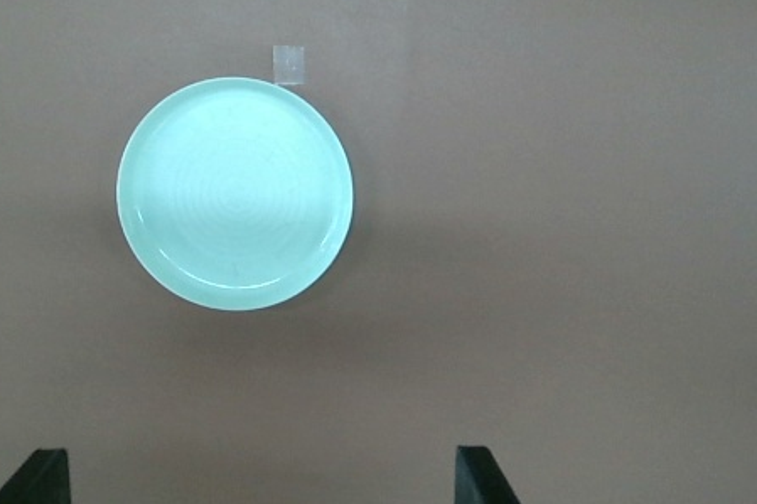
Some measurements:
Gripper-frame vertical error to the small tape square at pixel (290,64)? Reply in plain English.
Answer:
Move 149 mm up.
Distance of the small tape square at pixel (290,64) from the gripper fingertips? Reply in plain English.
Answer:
Around 394 mm, I'd say.
